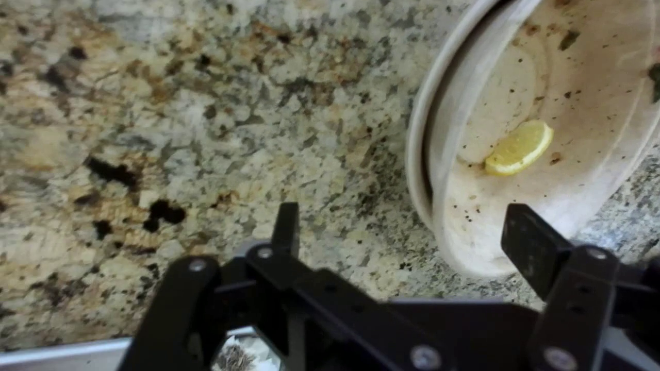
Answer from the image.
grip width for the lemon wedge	1.1 in.
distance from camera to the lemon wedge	11.0 in.
